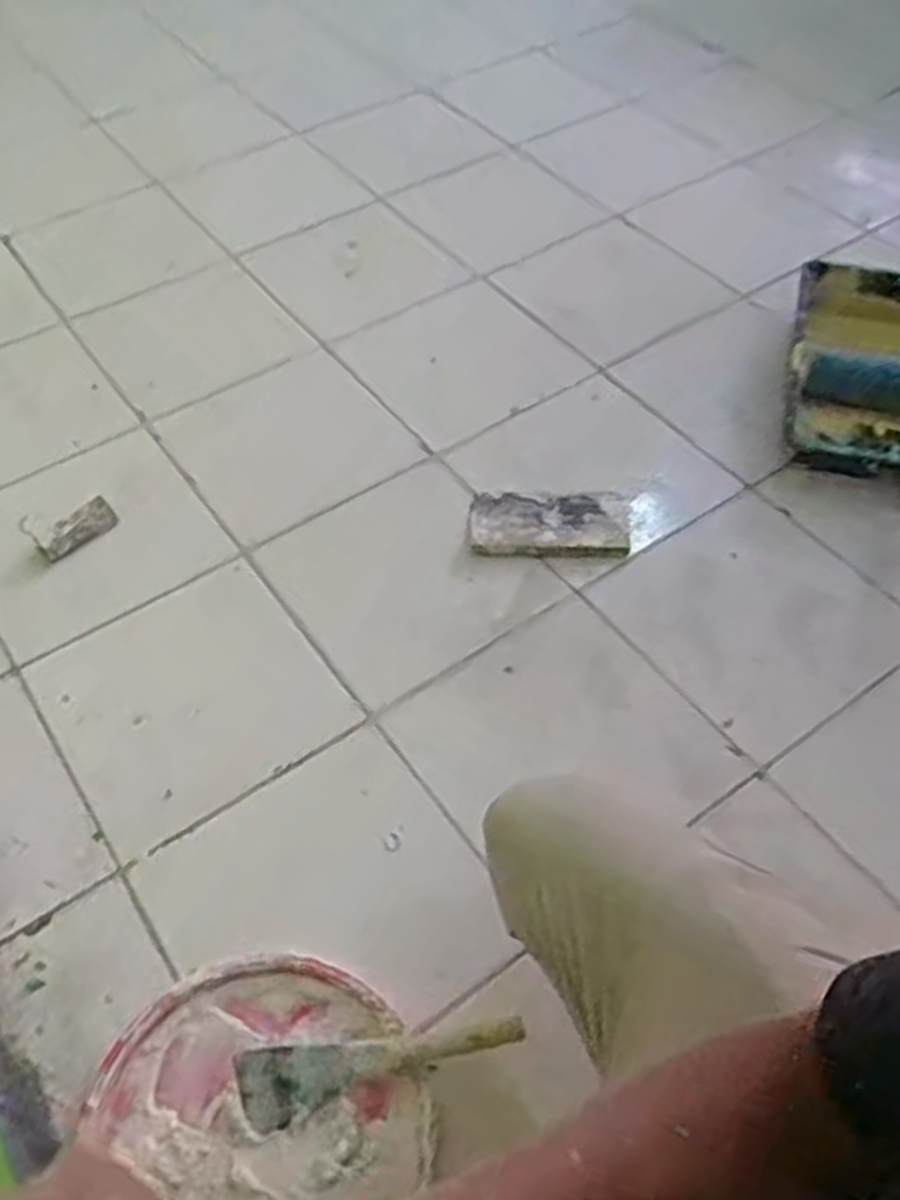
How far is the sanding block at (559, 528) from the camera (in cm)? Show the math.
Opposite edges: (467, 524), (630, 524)
True size across the view ≈ 21.0 cm
Size in the image = 630 - 467 = 163 px
Focal length ≈ 960 px
Depth = focal length · true size / size in the image = 960 · 21.0 / 163 = 123.7 cm
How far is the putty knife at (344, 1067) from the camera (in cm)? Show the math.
Opposite edges: (246, 1120), (520, 1017)
True size across the view ≈ 25.1 cm
Size in the image = √((520 - 246)² + (1120 - 1017)²) = 293 px
Depth = focal length · true size / size in the image = 960 · 25.1 / 293 = 82.2 cm
